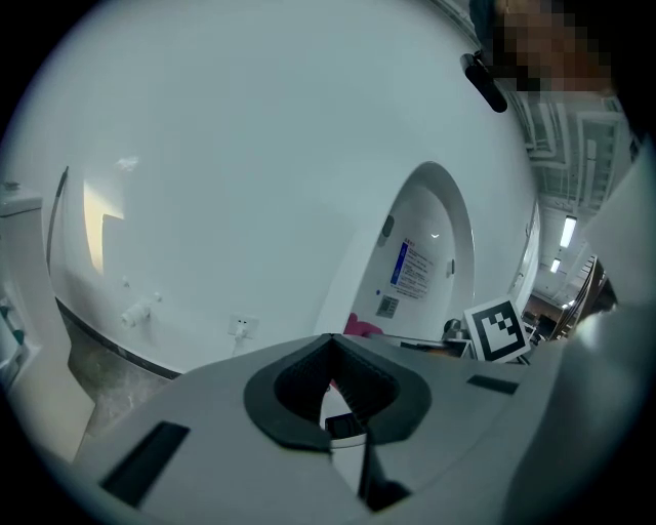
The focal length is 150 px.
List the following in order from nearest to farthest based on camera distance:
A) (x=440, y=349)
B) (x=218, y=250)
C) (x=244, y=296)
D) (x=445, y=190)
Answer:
(x=440, y=349)
(x=445, y=190)
(x=218, y=250)
(x=244, y=296)

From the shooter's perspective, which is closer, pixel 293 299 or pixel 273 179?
pixel 273 179

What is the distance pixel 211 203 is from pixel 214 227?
56 millimetres

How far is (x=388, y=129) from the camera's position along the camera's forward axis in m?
0.351

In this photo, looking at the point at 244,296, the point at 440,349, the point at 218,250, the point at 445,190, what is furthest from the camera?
the point at 244,296

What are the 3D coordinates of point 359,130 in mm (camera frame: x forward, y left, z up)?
(335, -82, 350)

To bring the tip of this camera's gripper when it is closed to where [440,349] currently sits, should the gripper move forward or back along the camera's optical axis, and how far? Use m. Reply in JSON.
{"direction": "forward", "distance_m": 0.023}

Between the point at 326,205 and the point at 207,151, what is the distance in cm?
32.1

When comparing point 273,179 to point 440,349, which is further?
point 273,179

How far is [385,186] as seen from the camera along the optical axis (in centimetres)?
40.5

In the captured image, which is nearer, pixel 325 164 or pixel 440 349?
pixel 440 349

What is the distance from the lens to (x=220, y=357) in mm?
417

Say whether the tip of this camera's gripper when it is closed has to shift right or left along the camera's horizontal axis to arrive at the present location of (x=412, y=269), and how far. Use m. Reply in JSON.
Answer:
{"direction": "right", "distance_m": 0.160}

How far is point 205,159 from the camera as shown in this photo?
0.858ft

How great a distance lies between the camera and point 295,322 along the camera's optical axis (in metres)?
0.455

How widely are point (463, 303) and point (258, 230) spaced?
571mm

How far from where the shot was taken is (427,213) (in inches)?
11.42

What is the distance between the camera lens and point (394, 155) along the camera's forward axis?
1.247 feet

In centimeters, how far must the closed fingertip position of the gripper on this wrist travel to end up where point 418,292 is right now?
27.2

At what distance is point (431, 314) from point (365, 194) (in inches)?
14.21

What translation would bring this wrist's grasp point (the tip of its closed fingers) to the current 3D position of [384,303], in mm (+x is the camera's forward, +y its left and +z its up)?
(155, -94, -21)

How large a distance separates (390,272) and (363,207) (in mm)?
224

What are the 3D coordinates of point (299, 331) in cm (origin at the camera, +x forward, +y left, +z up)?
(46.8, 9.2, -22.6)

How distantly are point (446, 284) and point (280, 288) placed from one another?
451mm

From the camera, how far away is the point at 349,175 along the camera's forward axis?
36.9 cm

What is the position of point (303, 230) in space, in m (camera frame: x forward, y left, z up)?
(0.383, 0.062, 0.080)

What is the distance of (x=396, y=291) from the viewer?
0.274 meters
